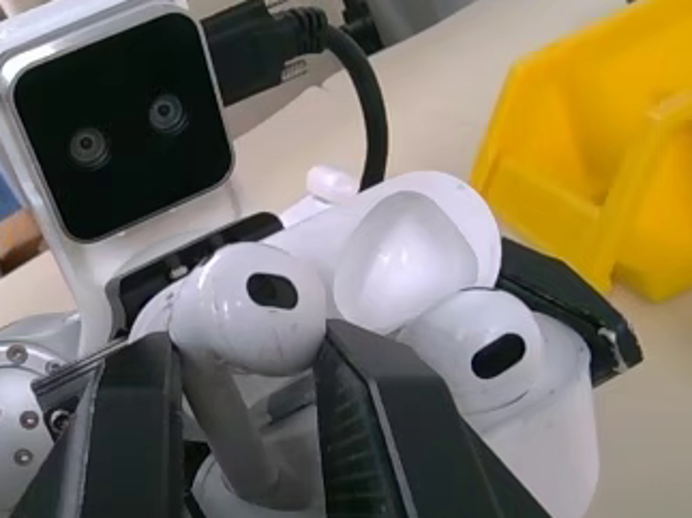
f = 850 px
Is the spot at pixel (630, 283) further back in the scene than the spot at pixel (256, 37)?
Yep.
Is the spot at pixel (178, 123) further back in the scene than the spot at pixel (583, 356)?
Yep.
Is the spot at pixel (585, 234) further back in the scene than the spot at pixel (138, 257)?
Yep.
Find the depth of the spot at pixel (493, 135). Use centimeters. Use a full sentence.
Seen from the camera, the spot at pixel (493, 135) lies at a depth of 44 cm.
Kindly provide the distance between the spot at pixel (256, 37) and the spot at pixel (178, 123). Use centimeters. Use a full sentence.
A string stretched from the spot at pixel (256, 37) to the spot at pixel (178, 123) would measure 3 cm.
